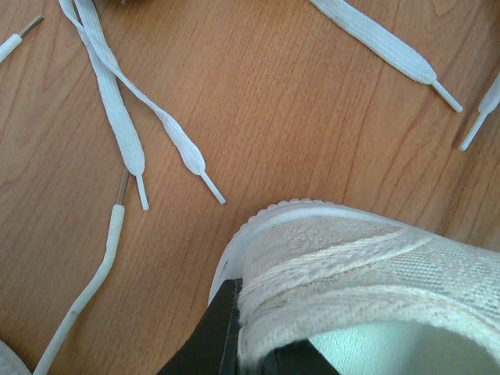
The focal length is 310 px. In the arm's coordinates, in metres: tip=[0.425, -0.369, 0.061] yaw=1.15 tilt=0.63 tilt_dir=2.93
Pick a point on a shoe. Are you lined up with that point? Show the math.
Shoe: pixel (391, 297)
Spot straight below the gripper: (249, 299)
Gap right in the image ≈ 0.035 m
Gap up in the image ≈ 0.005 m
Image right, in the arm's axes = (cos(yaw), sin(yaw)) = (cos(1.15), sin(1.15)) = (0.408, 0.913)
Image up, in the arm's axes = (-sin(yaw), cos(yaw)) = (-0.913, 0.408)
Move = gap right × image right + gap up × image up = 0.035 × (0.408, 0.913) + 0.005 × (-0.913, 0.408) = (0.010, 0.034) m
Target = tip + move = (0.425, -0.369) + (0.010, 0.034) = (0.435, -0.335) m
Length of the move = √(0.010² + 0.034²) = 0.035 m
Lined up (within 0.02 m)? 0.035 ≥ 0.02, so no
